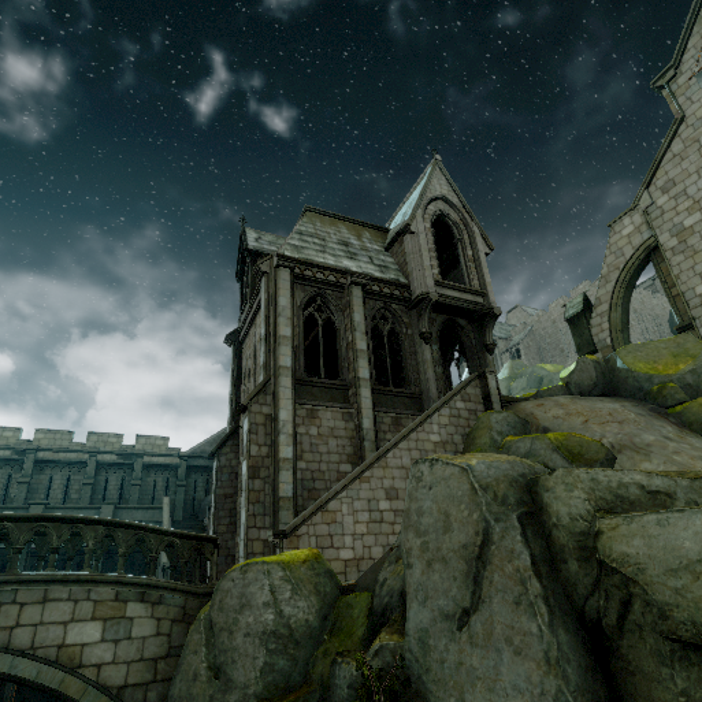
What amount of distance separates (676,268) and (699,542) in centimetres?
1873

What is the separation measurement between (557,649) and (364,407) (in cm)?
1201

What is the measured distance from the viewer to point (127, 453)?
29393mm

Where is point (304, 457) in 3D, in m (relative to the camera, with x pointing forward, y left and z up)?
(15.29, 1.67, -3.82)

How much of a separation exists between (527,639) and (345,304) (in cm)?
1536

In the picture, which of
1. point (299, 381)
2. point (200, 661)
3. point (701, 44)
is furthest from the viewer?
point (701, 44)

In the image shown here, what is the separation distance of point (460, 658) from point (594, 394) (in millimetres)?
13428

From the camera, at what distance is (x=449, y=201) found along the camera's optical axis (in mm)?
24411

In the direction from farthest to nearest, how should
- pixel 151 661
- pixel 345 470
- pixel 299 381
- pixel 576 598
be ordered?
pixel 299 381 → pixel 345 470 → pixel 151 661 → pixel 576 598

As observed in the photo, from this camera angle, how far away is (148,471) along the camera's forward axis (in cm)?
2968

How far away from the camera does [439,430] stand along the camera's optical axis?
15424mm

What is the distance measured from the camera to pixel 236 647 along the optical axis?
7559mm

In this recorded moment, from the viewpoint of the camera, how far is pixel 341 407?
16867 mm

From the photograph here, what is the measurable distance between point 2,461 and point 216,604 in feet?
87.0

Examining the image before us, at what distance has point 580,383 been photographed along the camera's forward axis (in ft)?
55.8

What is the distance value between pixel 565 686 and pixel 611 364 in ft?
50.0

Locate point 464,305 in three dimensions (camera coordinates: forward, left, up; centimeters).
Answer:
(2164, -549, 213)

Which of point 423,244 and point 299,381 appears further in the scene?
point 423,244

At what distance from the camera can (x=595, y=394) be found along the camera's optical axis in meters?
16.6

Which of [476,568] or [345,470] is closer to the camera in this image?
[476,568]

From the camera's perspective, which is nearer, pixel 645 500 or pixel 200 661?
pixel 645 500

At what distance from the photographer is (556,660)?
16.7 ft

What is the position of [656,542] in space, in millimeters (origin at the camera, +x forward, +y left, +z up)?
(4775, -3351, -2118)
